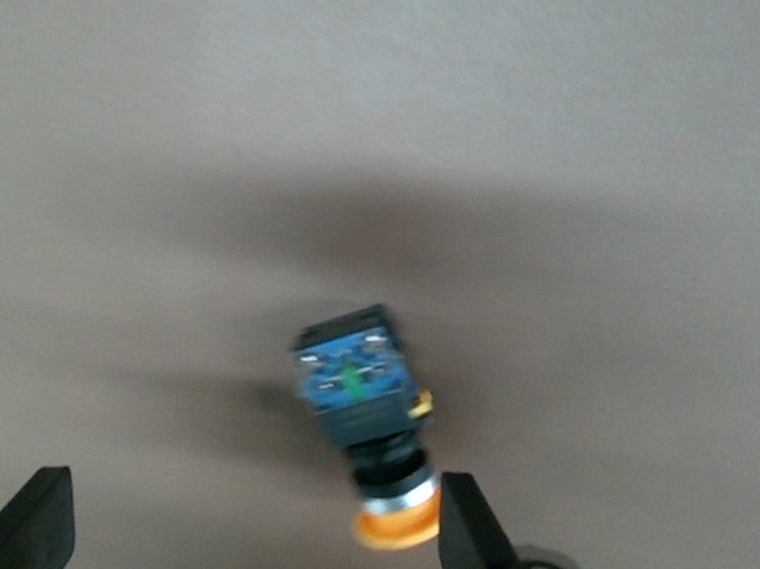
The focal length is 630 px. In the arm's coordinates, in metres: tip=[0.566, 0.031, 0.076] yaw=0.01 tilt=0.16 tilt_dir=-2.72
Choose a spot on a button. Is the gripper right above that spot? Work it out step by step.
Button: at (361, 411)
Spot straight below the gripper: (302, 377)
Gap right in the picture ≈ 0.024 m
Gap up in the picture ≈ -0.002 m
Picture right, in the arm's axes = (cos(yaw), sin(yaw)) = (cos(0.01), sin(0.01)) = (1.000, 0.010)
Picture up, in the arm's axes = (-sin(yaw), cos(yaw)) = (-0.010, 1.000)
Move = gap right × picture right + gap up × picture up = 0.024 × (1.000, 0.010) + (-0.002) × (-0.010, 1.000) = (0.024, -0.002) m
Target = tip + move = (0.566, 0.031) + (0.024, -0.002) = (0.590, 0.029) m
Length of the move = √(0.024² + (-0.002)²) = 0.024 m
Lined up (within 0.02 m)? 0.024 ≥ 0.02, so no
